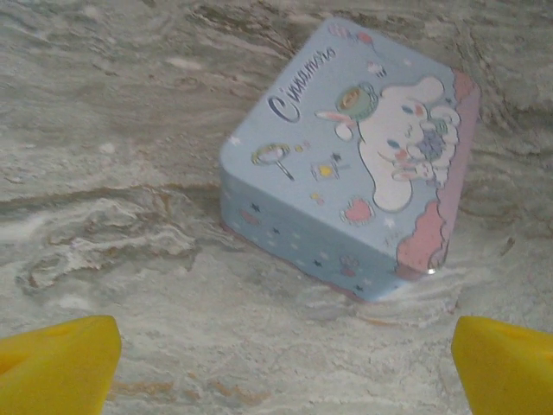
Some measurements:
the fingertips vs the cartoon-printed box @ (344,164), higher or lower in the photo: Lower.
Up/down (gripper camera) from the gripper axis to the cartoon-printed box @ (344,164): Up.
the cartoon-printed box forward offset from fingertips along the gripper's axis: 4 inches.
